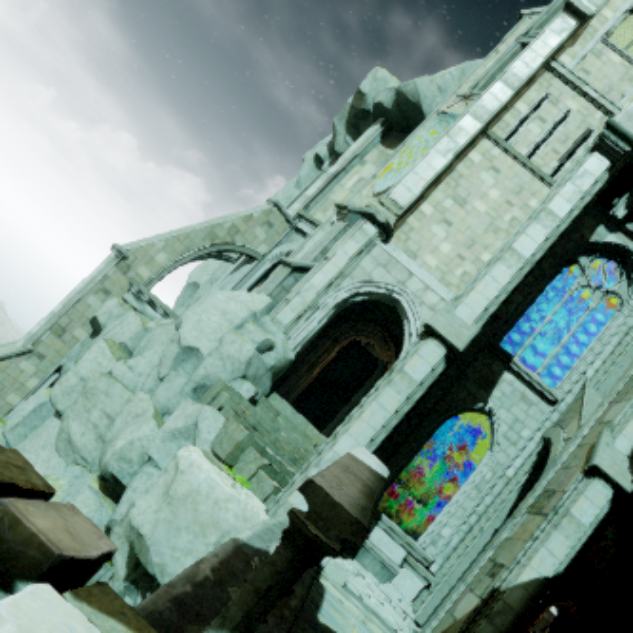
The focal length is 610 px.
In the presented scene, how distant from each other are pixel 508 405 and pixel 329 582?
9.09 metres

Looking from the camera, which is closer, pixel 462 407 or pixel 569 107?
pixel 462 407

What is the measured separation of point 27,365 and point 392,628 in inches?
677

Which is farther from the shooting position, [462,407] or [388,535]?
[462,407]

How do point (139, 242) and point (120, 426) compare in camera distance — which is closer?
point (120, 426)

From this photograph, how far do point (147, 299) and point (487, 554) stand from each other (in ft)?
50.1

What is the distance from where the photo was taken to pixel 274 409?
17.7m

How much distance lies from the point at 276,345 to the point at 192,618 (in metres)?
14.5

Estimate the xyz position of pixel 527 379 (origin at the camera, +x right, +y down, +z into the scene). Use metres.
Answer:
(6.39, 1.90, 17.80)

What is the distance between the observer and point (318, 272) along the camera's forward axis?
60.9ft

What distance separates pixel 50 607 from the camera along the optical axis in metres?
2.18

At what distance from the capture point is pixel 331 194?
27326mm

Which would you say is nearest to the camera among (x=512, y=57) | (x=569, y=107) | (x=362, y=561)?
(x=362, y=561)

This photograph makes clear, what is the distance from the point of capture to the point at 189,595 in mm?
3555

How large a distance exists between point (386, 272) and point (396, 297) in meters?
0.83

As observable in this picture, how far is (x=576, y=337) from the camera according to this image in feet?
80.0

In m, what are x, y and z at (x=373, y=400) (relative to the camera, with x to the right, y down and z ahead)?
(1.15, 1.67, 11.90)

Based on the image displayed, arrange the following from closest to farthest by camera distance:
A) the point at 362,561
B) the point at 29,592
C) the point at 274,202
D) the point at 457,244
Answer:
the point at 29,592, the point at 362,561, the point at 457,244, the point at 274,202

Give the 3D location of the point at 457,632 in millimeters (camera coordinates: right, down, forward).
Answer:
(2703, 6066, 11051)

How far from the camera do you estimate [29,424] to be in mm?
20295

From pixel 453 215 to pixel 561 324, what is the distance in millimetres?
8395

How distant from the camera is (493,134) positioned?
66.4 feet

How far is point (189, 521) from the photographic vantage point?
10763 mm
